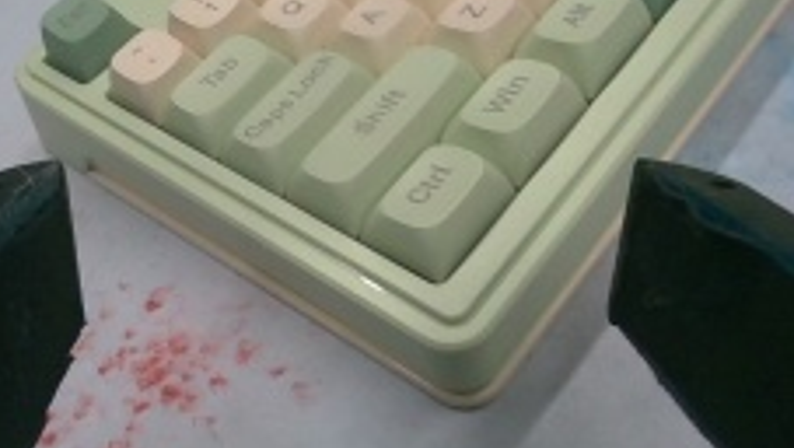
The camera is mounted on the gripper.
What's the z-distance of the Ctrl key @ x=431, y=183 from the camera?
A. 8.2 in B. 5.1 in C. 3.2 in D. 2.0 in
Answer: B
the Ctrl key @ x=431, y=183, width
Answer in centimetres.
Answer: 2.1 cm
